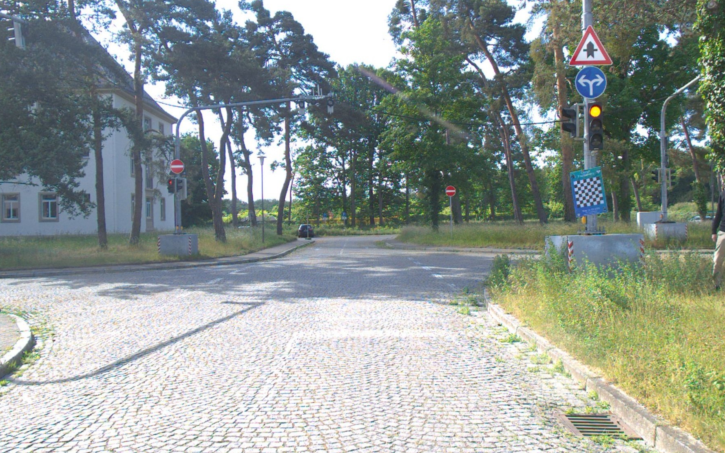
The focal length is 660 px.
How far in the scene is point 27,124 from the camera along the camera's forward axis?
27.4m

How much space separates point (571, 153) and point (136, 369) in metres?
32.5

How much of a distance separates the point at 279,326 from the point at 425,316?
95.9 inches

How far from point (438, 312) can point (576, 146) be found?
31.4 metres

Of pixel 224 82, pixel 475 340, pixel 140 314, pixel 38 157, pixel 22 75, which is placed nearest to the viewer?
pixel 475 340

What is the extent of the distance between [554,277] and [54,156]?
19.8 m

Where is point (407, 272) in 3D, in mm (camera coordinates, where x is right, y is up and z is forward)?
(1342, -1295, 19680)

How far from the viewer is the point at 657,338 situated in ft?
21.3

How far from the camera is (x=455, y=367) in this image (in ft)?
23.2

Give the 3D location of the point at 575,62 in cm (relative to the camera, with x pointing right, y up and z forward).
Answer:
(407, 299, 1248)

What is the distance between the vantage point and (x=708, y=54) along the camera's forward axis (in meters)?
13.4

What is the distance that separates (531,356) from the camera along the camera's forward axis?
25.3 ft

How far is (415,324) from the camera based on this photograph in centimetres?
979

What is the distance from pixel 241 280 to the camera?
18.1 m

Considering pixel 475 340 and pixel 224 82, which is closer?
pixel 475 340

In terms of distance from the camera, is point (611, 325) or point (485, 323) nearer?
point (611, 325)

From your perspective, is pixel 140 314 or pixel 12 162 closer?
pixel 140 314

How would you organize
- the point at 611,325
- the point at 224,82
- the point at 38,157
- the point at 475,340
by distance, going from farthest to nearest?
the point at 224,82 > the point at 38,157 > the point at 475,340 > the point at 611,325

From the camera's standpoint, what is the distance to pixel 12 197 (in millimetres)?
52414

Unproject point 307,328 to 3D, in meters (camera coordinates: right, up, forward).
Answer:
(-0.80, -1.41, 9.59)

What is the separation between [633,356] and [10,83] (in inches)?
1024

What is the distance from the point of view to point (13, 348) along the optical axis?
874 cm

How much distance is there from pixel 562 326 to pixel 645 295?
4.41ft
